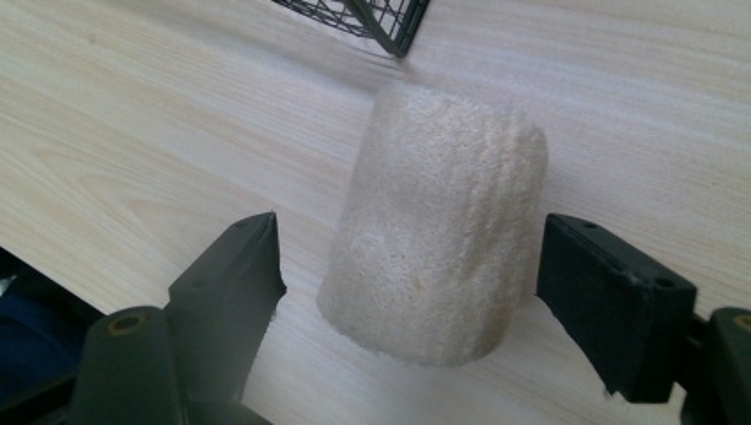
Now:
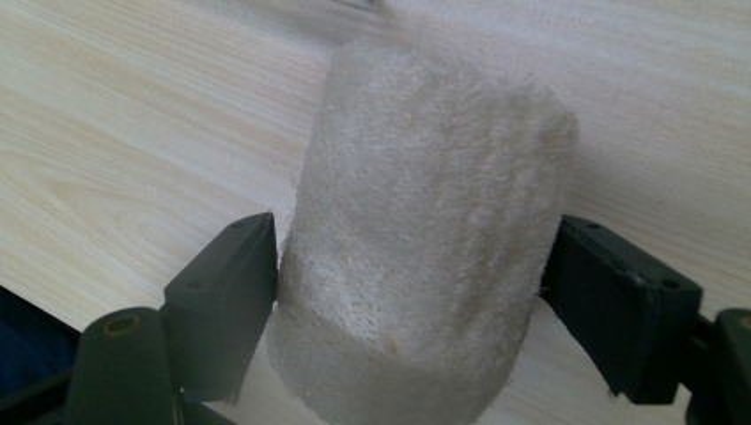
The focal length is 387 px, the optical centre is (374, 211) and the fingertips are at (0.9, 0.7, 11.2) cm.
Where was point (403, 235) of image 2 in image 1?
[427, 203]
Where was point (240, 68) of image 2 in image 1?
[297, 110]
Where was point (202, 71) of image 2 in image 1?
[267, 112]
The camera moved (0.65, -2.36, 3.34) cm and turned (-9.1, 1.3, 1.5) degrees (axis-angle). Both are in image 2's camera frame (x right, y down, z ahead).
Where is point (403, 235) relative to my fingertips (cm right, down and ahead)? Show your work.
Match in image 1: (427, 203)
Lens distortion: small
Without the rotation = (427, 203) rotated by (9.1, -1.3, -1.5) degrees = (418, 140)
Disparity in y = 140 - 235 = -95 px
Pixels from centre = 140 - 211 = -71 px
Depth = (focal length * move down - pixels from centre * move ahead) / disparity = (387 * (-2.36) - (-71) * 3.34) / (-95) = (-913.32 - (-237.14)) / (-95) = -676.18 / (-95) = 7.1 cm
Right of the camera = (x - centre x) * depth / focal length = (403 - 374) * 7.1 / 387 = 0.5 cm
Down from the camera = (y - centre y) * depth / focal length = (235 - 211) * 7.1 / 387 = 0.4 cm
Offset = (right, down, depth) - fingertips = (0.5, 0.4, 7.1) - (0.9, 0.7, 11.2) = (-0.4, -0.3, -4.1) cm
Is that point where the fingertips would close? maybe
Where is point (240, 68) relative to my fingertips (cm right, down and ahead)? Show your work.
Match in image 1: (297, 110)
Lens distortion: small
Without the rotation = (297, 110) rotated by (9.1, -1.3, -1.5) degrees = (280, 43)
Disparity in x = 280 - 240 = 40 px
Pixels from centre = 280 - 374 = -94 px
Depth = (focal length * move right - pixels from centre * move ahead) / disparity = (387 * 0.65 - (-94) * 3.34) / 40 = (251.55 - (-313.96)) / 40 = 565.51 / 40 = 14.1 cm
Right of the camera = (x - centre x) * depth / focal length = (240 - 374) * 14.1 / 387 = -4.9 cm
Down from the camera = (y - centre y) * depth / focal length = (68 - 211) * 14.1 / 387 = -5.2 cm
Offset = (right, down, depth) - fingertips = (-4.9, -5.2, 14.1) - (0.9, 0.7, 11.2) = (-5.8, -5.9, 2.9) cm
Is that point where the fingertips would close? no
